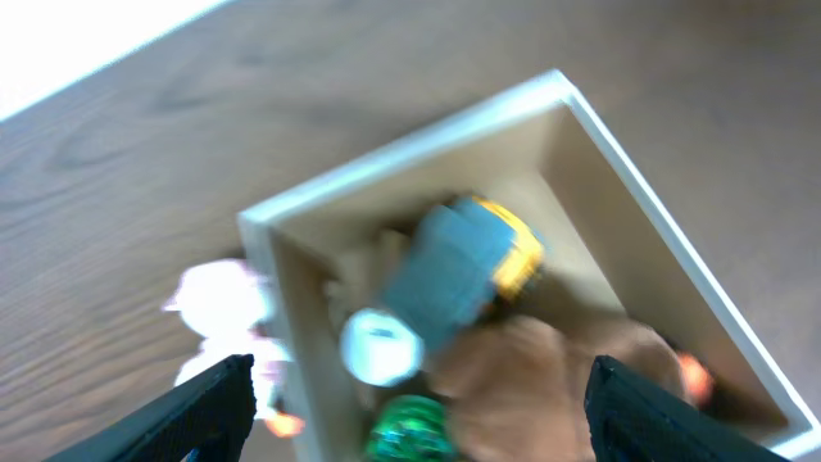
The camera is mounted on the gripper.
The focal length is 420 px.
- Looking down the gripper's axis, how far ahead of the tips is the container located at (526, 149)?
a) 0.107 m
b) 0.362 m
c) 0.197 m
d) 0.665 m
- c) 0.197 m
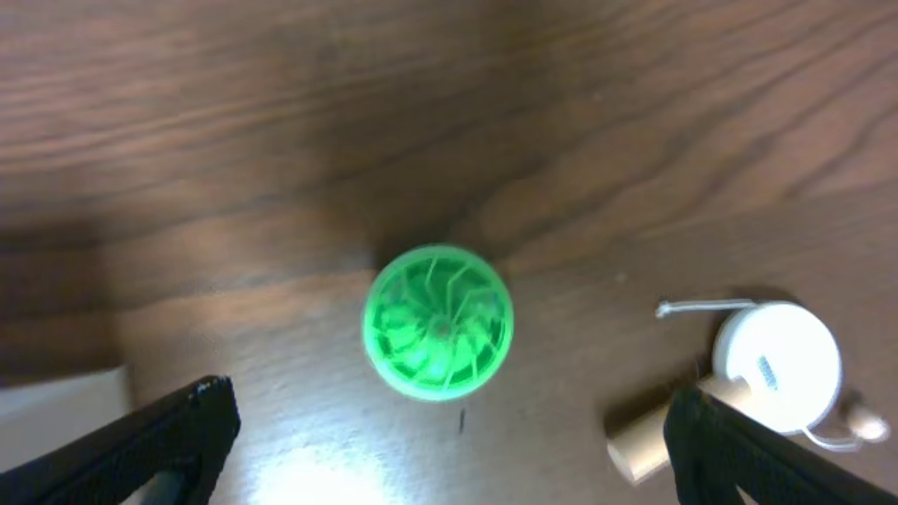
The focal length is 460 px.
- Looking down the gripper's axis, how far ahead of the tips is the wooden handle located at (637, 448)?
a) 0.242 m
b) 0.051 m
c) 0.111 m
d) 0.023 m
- b) 0.051 m
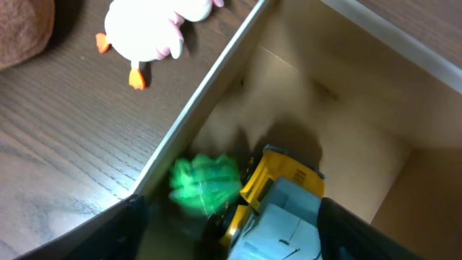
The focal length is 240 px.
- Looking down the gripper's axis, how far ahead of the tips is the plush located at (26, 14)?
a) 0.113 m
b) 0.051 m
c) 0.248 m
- a) 0.113 m
